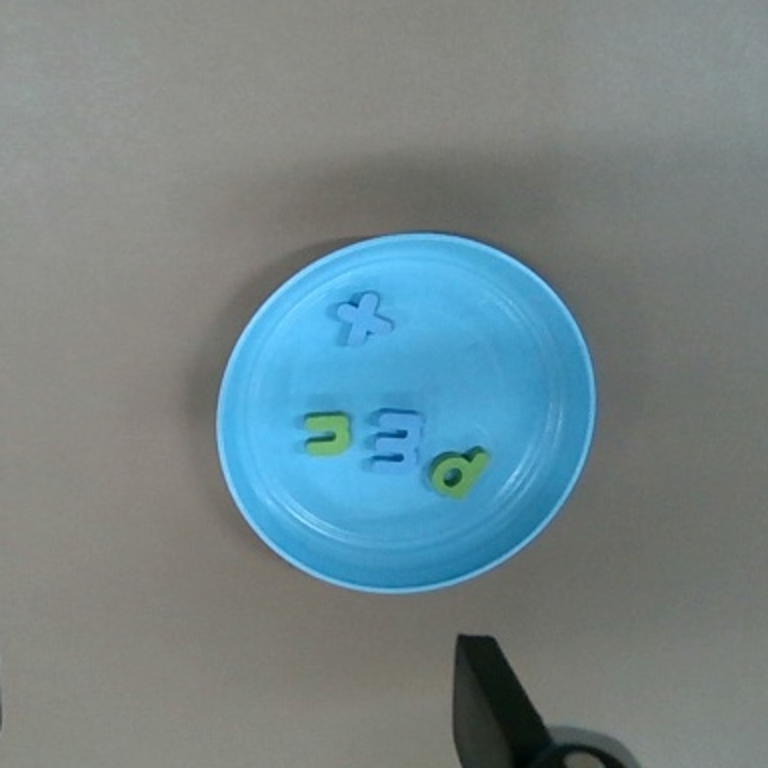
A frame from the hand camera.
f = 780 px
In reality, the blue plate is 8 in wide.
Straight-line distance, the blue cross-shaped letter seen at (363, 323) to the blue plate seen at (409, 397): 2 in.
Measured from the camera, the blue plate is 17 in away.
